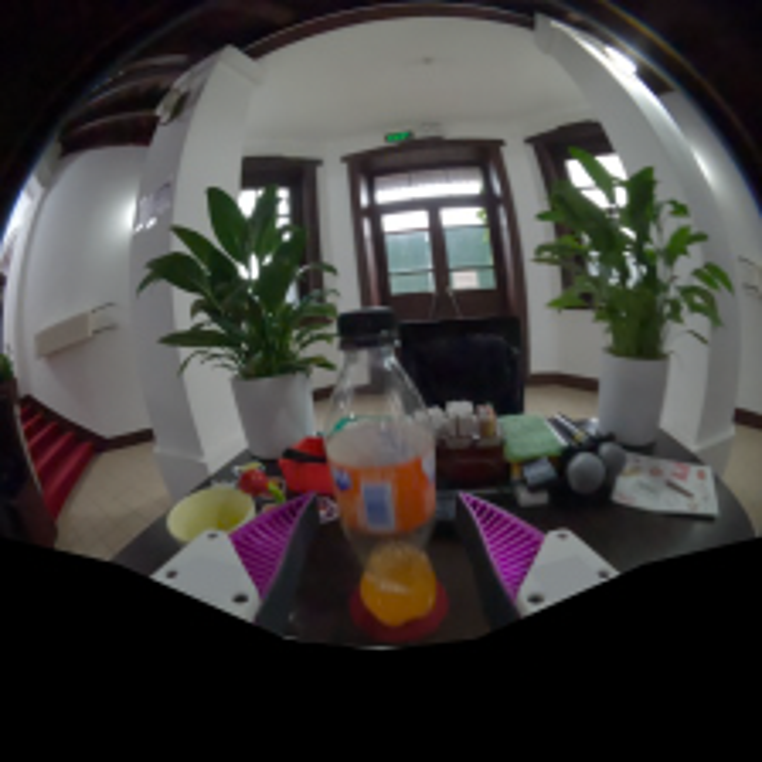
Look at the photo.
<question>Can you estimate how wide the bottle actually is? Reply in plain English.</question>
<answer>I'd say 2.0 in.</answer>
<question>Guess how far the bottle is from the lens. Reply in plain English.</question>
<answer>I'd say 5.5 in.</answer>
